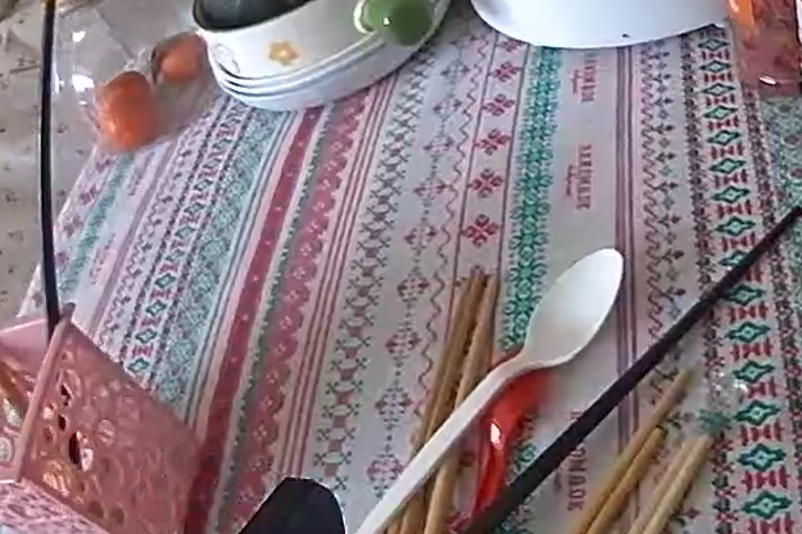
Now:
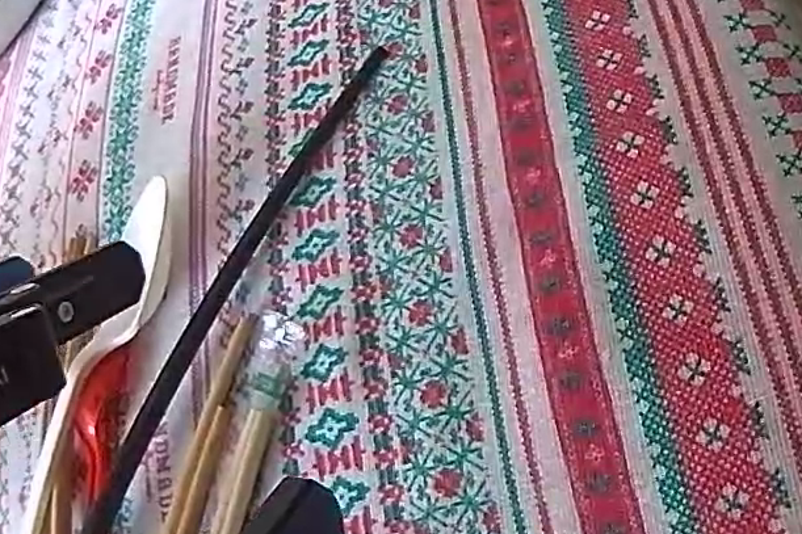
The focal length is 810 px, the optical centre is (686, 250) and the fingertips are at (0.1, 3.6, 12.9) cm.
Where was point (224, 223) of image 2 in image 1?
[655, 300]
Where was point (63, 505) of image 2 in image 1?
[449, 483]
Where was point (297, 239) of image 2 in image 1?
[730, 325]
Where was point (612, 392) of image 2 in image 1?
out of view
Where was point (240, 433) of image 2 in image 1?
[673, 452]
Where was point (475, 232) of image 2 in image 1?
out of view
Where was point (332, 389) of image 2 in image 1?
[765, 431]
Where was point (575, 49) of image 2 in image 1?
out of view
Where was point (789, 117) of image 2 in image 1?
out of view
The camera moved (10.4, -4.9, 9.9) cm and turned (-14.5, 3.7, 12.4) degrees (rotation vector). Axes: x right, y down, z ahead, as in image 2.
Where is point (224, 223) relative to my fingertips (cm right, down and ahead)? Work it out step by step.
In image 1: (655, 300)
Lens distortion: too large to triangulate
Depth by eye ≈ 22.0 cm
Right of the camera ≈ -14.2 cm
Down from the camera ≈ -0.8 cm
Offset = (right, down, depth) - fingertips = (-14.2, -0.8, 22.0) - (0.1, 3.6, 12.9) = (-14.3, -4.4, 9.1) cm
Between the fingers? no
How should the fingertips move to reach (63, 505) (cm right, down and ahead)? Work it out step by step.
In image 1: (449, 483)
Lens distortion: too large to triangulate
Depth by eye ≈ 19.1 cm
Right of the camera ≈ -19.8 cm
Down from the camera ≈ 8.1 cm
Offset = (right, down, depth) - fingertips = (-19.8, 8.1, 19.1) - (0.1, 3.6, 12.9) = (-19.9, 4.5, 6.2) cm
Between the fingers? no
